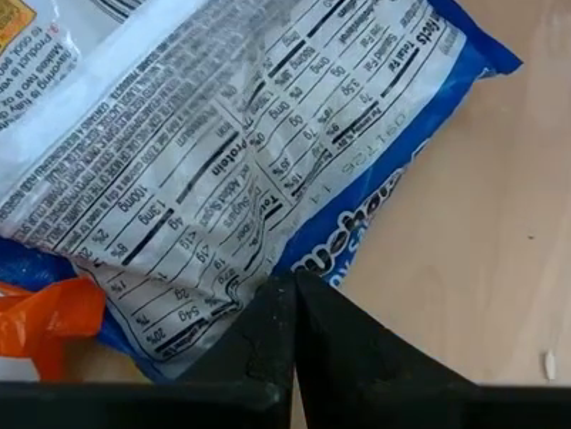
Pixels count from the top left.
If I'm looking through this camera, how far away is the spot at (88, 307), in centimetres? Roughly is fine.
Approx. 10 cm.
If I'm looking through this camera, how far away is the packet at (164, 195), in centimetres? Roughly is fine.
Approx. 10 cm.
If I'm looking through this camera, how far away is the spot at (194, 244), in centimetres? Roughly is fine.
Approx. 10 cm.
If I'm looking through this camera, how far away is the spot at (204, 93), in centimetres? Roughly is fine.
Approx. 10 cm.
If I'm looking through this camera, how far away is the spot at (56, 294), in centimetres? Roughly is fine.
Approx. 9 cm.
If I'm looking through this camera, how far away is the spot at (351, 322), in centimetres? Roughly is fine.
Approx. 8 cm.
